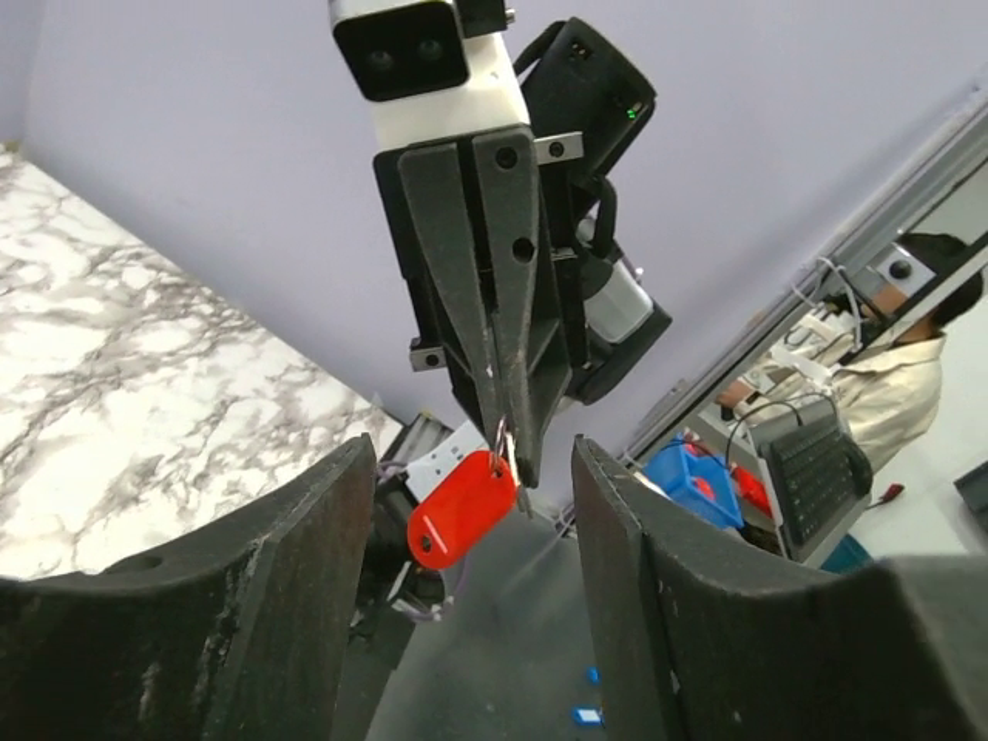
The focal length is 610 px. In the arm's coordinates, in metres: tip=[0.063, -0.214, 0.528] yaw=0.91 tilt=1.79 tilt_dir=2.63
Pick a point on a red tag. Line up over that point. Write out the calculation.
Red tag: at (471, 500)
Spot straight below the gripper: below the picture
Offset right in the picture ≈ 0.018 m
Offset up in the picture ≈ 0.019 m
Picture right, in the arm's axes = (cos(yaw), sin(yaw)) = (cos(0.91), sin(0.91)) = (0.614, 0.790)
Picture up, in the arm's axes = (-sin(yaw), cos(yaw)) = (-0.790, 0.614)
Move = offset right × picture right + offset up × picture up = 0.018 × (0.614, 0.790) + 0.019 × (-0.790, 0.614) = (-0.004, 0.026) m
New position = tip + move = (0.063, -0.214) + (-0.004, 0.026) = (0.059, -0.188) m
Length of the move = √((-0.004)² + 0.026²) = 0.026 m
Lined up before the move (within 0.02 m)? 0.026 ≥ 0.02, so no
